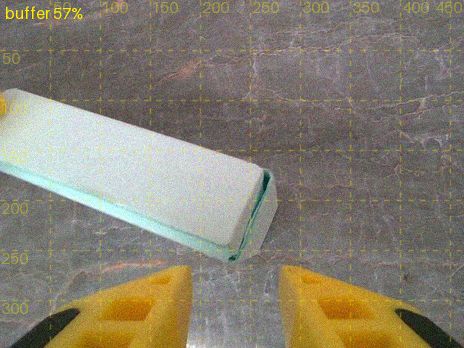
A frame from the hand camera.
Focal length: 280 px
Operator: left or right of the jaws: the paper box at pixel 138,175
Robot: left
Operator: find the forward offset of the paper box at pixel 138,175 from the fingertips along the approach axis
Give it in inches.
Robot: 1.7
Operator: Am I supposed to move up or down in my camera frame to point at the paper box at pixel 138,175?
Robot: up
